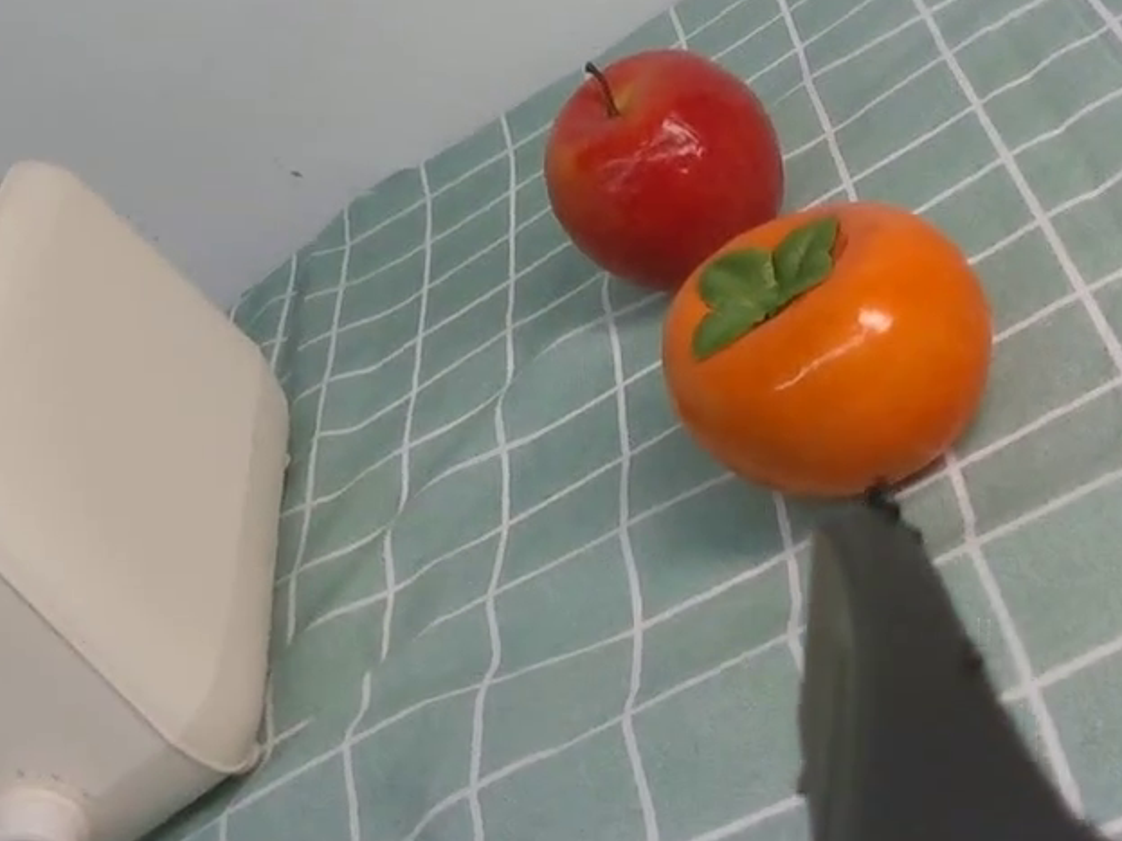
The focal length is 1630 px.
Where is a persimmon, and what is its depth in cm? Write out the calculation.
Location: (827, 355)
Endpoints: (674, 401), (987, 305)
Size in the image = sqrt((987 - 674)^2 + (401 - 305)^2) = 327 px
True size ≈ 8.1 cm
Depth = focal length * true size / size in the image = 1630 * 8.1 / 327 = 40.4 cm
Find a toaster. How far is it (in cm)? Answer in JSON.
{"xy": [15, 523], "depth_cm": 46.8}
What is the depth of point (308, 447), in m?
0.677
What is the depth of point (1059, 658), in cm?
34.5
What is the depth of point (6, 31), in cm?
82.9
